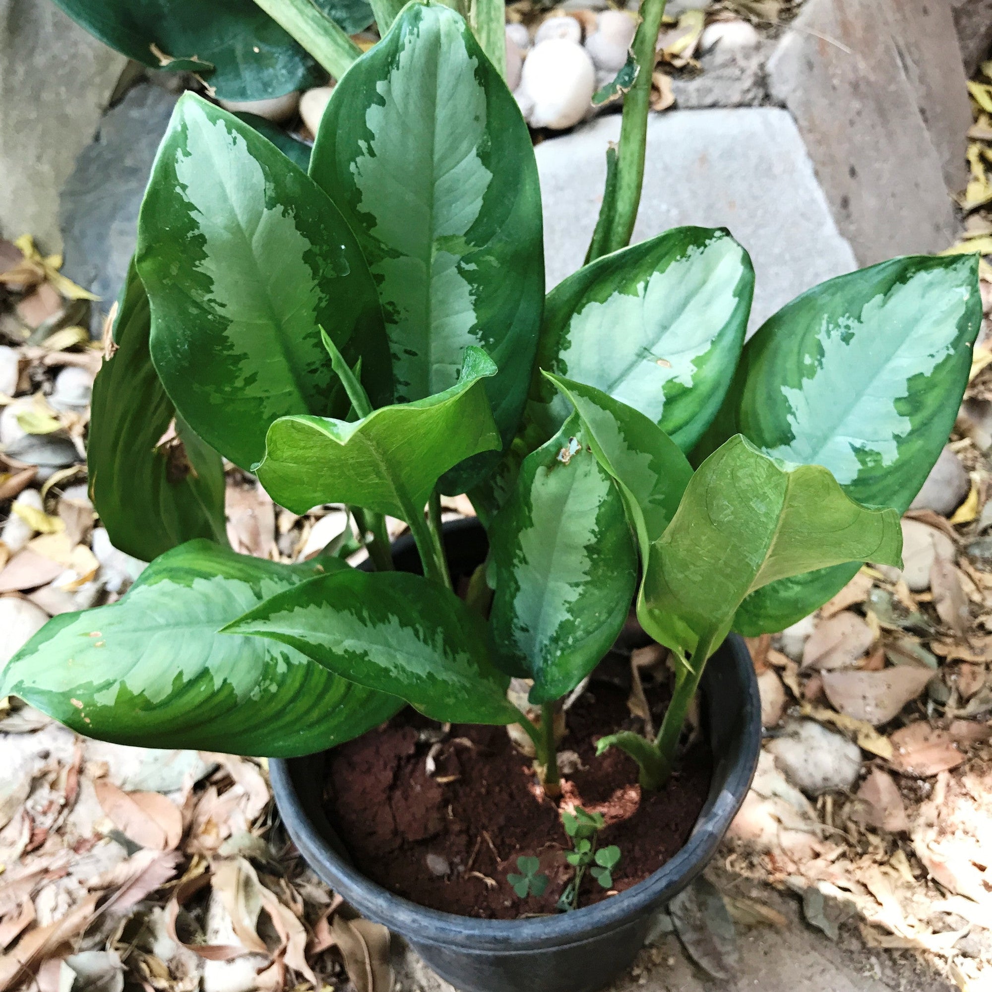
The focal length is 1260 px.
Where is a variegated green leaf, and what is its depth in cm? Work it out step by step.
Position in the image: (855, 393)
Opposite edges: (736, 628), (923, 256)
Apparent size = √((923 - 736)² + (628 - 256)²) = 416 px
Real size ≈ 18.3 cm
Distance = focal length · real size / apparent size = 1260 · 18.3 / 416 = 55.4 cm
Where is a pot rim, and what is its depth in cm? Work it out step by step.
Position in the image: (538, 927)
Opposite edges: (348, 899), (733, 816)
Apparent size = √((733 - 348)² + (899 - 816)²) = 394 px
Real size ≈ 18.4 cm
Distance = focal length · real size / apparent size = 1260 · 18.4 / 394 = 58.8 cm
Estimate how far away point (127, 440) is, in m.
0.597
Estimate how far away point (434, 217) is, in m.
0.533
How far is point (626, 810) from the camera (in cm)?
69.0
